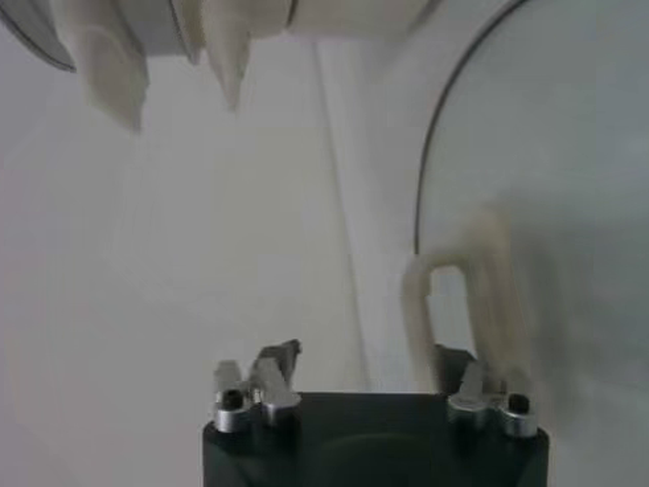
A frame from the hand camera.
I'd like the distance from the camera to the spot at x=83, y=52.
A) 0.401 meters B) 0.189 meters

B)

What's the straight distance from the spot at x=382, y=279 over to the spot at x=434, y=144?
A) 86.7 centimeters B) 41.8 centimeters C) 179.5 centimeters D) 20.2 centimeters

D)

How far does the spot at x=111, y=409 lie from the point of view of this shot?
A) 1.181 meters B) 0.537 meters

B)

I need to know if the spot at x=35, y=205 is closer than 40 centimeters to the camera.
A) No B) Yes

A)

